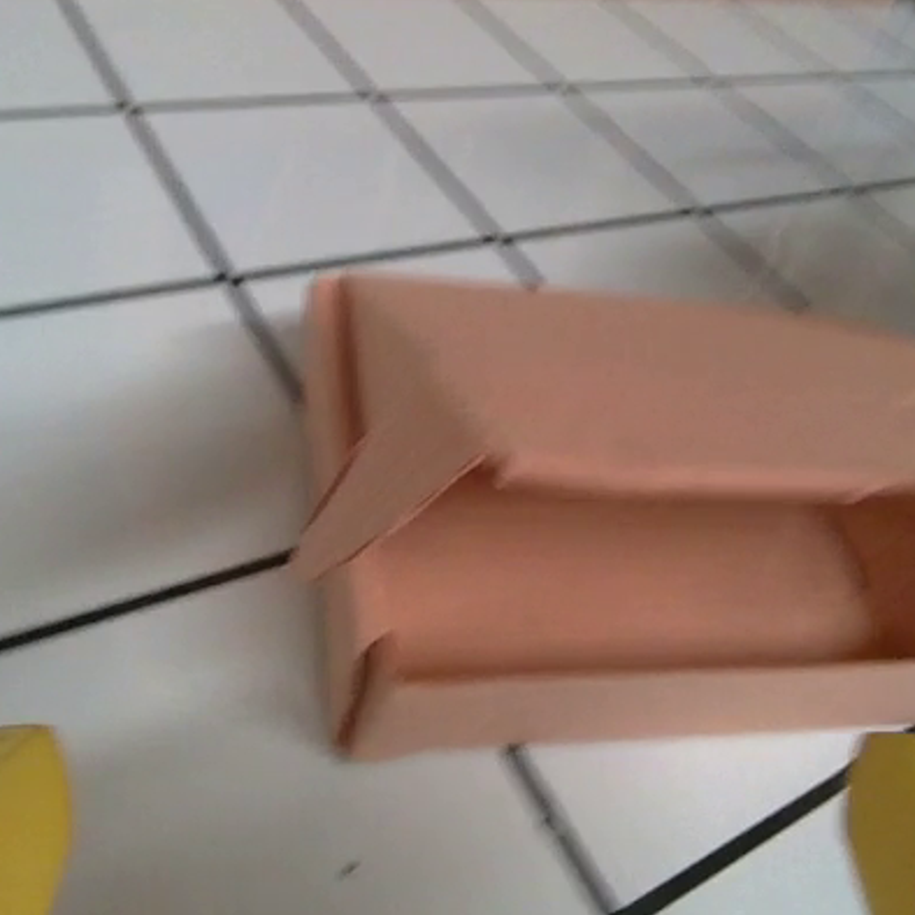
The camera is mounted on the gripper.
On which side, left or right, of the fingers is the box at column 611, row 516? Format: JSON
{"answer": "right"}
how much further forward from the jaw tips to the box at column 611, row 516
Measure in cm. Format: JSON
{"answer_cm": 14.3}
